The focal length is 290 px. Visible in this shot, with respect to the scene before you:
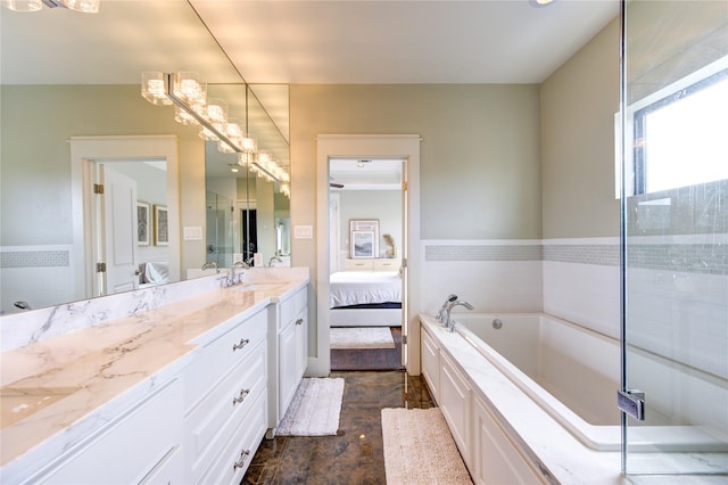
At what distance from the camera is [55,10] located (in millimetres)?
1019

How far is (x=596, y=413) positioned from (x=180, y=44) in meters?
3.35

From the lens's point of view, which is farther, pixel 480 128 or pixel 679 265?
pixel 480 128

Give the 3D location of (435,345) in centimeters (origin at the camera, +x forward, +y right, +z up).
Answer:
(212, 52, -76)

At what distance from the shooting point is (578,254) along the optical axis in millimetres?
2219

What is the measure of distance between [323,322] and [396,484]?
136 cm

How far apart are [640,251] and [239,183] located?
100 inches

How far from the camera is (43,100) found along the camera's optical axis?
0.98 metres

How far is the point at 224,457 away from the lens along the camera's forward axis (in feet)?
3.86

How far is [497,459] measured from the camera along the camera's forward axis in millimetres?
1157

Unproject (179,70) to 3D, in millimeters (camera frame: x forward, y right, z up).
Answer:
(1624, -1042, 971)

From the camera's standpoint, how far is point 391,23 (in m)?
1.88

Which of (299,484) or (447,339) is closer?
(299,484)

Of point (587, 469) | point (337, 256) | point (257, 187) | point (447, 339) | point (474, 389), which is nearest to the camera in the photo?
point (587, 469)

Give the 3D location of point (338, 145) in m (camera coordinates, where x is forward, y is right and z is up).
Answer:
(2.56, -0.23, 0.86)

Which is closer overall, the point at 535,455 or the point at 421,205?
the point at 535,455

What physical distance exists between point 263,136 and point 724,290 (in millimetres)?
3042

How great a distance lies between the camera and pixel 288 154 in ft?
8.51

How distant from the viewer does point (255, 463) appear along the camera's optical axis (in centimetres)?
158

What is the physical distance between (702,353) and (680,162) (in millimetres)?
797

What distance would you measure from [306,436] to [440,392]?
92 cm

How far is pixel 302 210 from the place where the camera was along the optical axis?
102 inches

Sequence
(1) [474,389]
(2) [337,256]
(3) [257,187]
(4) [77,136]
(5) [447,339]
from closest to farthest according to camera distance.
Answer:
(4) [77,136], (1) [474,389], (5) [447,339], (3) [257,187], (2) [337,256]
